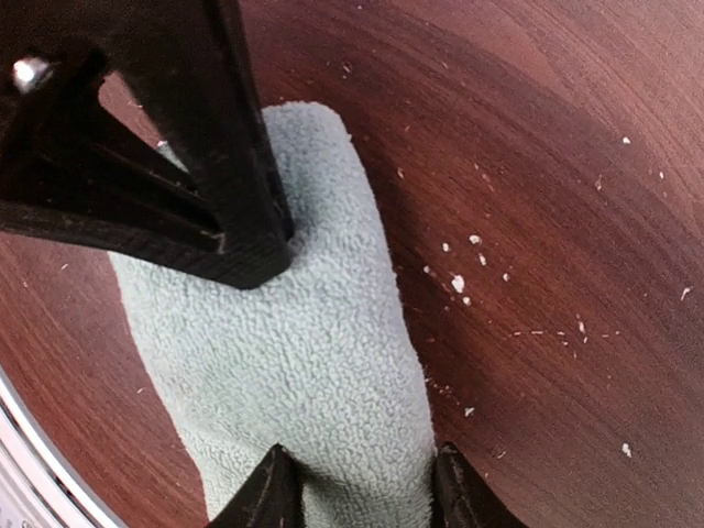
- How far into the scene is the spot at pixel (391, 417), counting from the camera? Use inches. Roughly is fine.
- Maybe 3 inches.
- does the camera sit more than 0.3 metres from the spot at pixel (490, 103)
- no
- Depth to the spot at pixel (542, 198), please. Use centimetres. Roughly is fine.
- It's about 12 centimetres away.
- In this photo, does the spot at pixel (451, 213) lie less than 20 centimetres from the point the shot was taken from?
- yes
